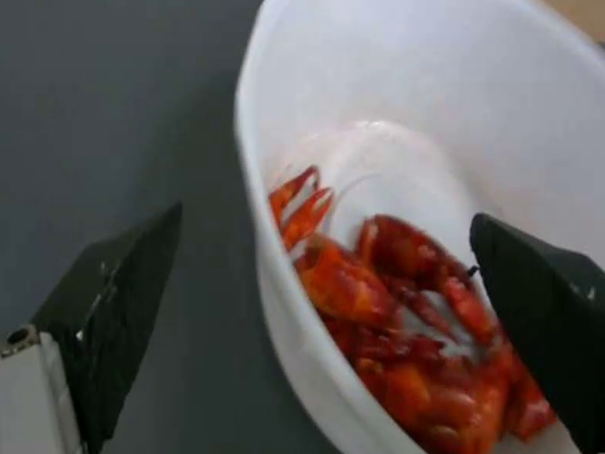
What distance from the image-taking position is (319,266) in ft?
0.64

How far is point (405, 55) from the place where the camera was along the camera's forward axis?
262mm

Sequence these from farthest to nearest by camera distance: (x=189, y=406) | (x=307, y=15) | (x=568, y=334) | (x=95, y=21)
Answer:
(x=95, y=21) > (x=307, y=15) > (x=189, y=406) > (x=568, y=334)

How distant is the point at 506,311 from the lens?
0.355 feet

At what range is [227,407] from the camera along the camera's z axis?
0.20 m

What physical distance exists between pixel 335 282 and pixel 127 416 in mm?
116

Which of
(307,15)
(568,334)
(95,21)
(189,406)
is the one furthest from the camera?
(95,21)

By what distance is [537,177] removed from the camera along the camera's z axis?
0.25 metres

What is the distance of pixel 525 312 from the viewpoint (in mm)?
101

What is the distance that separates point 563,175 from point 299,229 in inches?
6.72

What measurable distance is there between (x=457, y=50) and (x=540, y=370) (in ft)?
0.67

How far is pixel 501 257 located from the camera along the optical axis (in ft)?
0.36

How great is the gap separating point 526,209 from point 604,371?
0.20m

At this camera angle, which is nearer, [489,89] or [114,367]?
[114,367]

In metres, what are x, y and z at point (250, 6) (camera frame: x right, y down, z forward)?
(-0.053, -0.166, 0.376)

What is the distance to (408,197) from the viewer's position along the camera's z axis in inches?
10.40

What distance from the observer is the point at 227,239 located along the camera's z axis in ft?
0.81

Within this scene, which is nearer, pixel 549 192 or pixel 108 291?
pixel 108 291

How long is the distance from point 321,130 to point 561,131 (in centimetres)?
15.3

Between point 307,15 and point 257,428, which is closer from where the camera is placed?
point 257,428

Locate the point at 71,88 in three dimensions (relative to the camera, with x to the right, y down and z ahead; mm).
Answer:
(-174, -78, 276)

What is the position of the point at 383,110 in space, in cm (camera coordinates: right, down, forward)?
(5.9, -6.4, 27.5)
